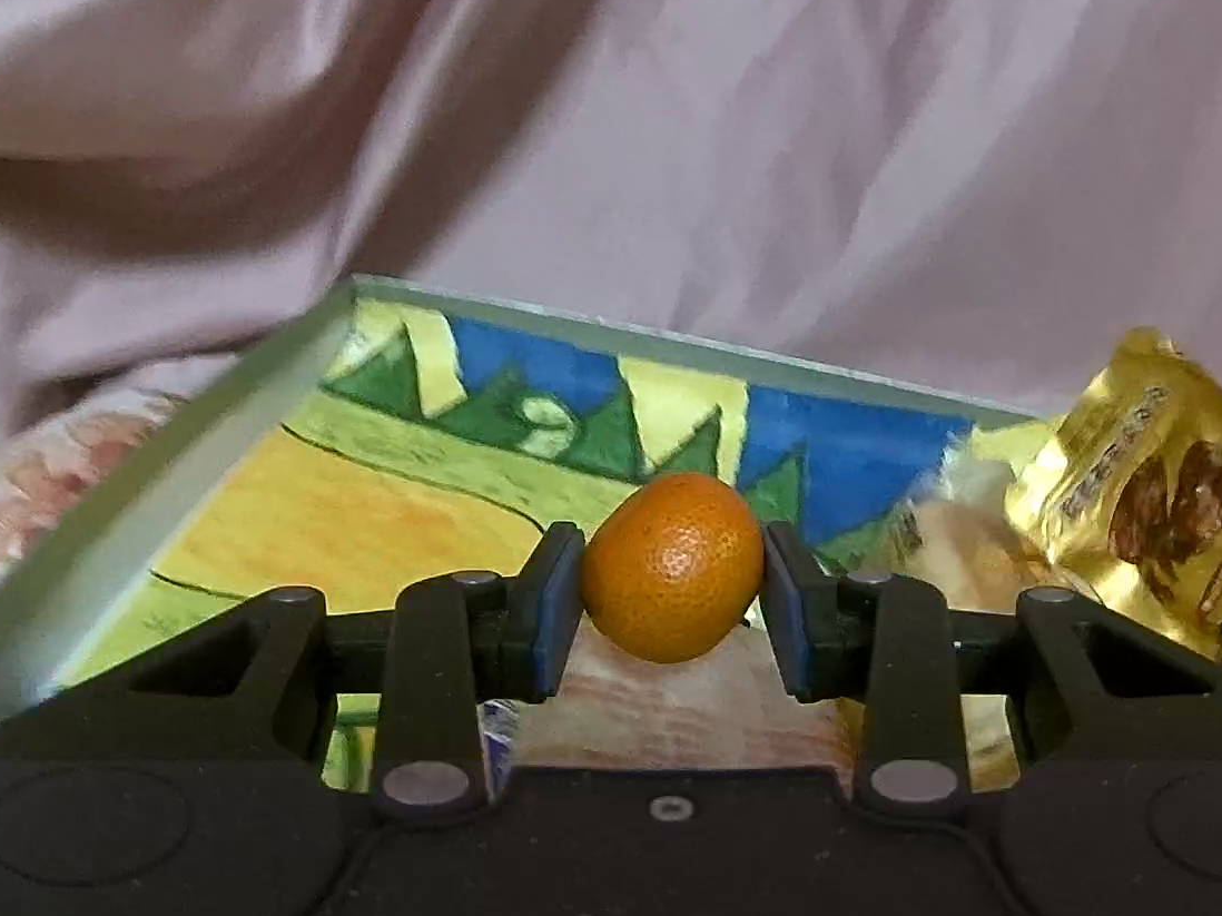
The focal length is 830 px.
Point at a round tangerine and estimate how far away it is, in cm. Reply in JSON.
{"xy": [671, 568], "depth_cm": 13.1}
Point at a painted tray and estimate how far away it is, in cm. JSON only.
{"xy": [140, 501], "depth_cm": 20.4}
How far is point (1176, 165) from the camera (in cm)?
39.0
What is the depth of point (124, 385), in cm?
29.4
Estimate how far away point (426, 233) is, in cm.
42.1
